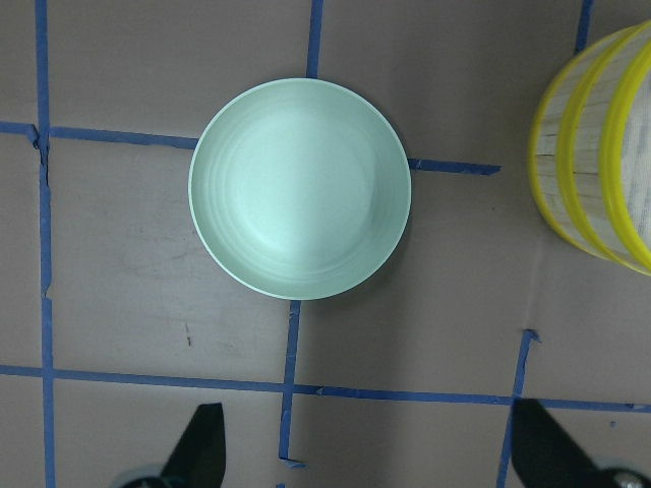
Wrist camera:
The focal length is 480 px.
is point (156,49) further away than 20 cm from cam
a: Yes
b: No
a
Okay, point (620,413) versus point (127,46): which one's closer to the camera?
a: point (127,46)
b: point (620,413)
a
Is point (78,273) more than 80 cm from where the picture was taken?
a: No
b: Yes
a
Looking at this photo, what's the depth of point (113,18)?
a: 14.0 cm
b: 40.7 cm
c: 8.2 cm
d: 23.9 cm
b
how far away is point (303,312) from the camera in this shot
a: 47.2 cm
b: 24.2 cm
a
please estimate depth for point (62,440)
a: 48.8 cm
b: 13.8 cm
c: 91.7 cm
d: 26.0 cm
a
